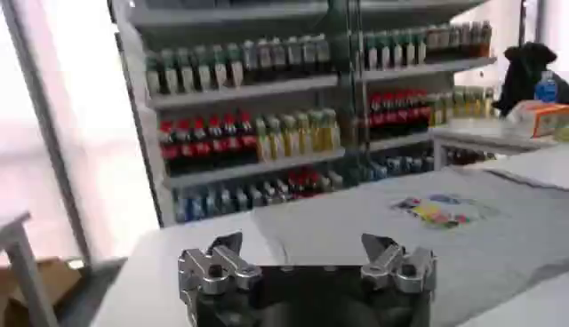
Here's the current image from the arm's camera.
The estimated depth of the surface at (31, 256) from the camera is 0.90 m.
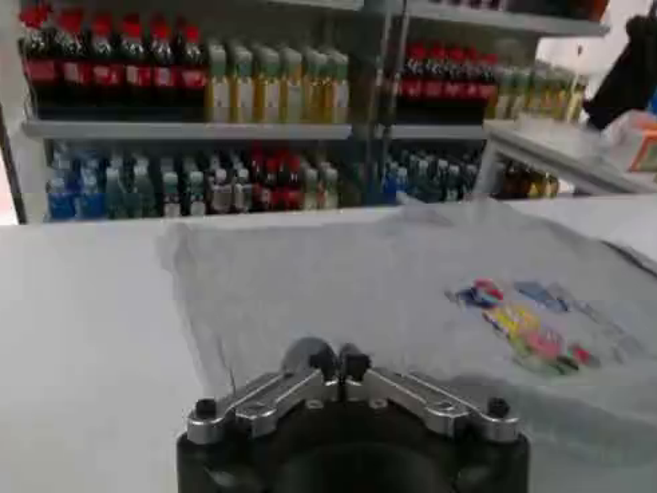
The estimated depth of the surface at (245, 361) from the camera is 0.35 m.
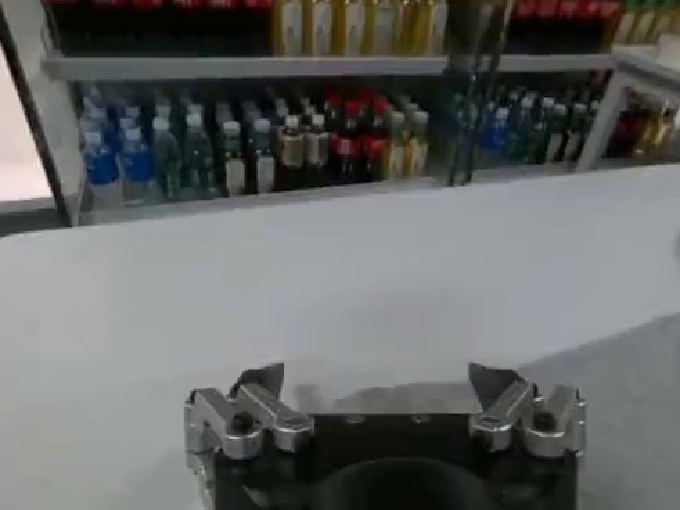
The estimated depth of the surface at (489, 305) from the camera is 0.30 m.
